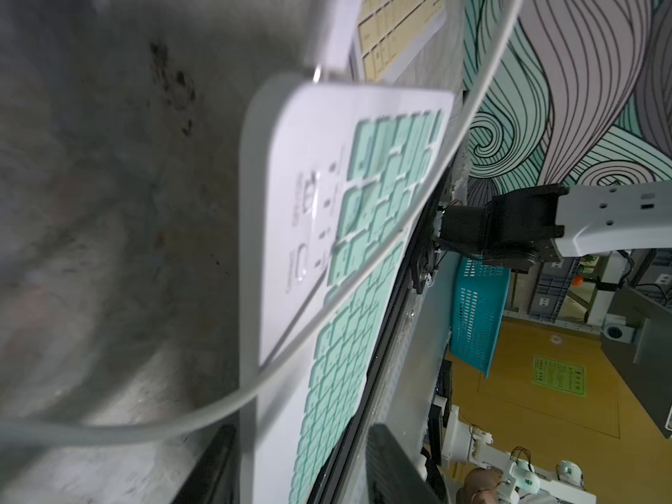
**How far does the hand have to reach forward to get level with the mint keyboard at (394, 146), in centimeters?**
3.3

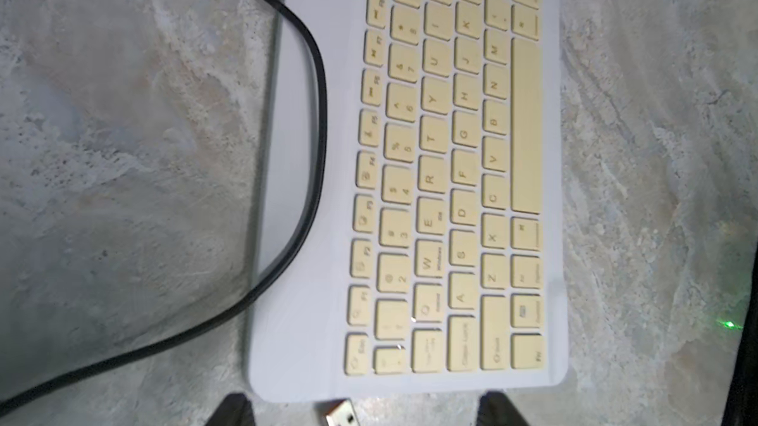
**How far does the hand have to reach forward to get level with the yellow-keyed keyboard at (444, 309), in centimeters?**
7.5

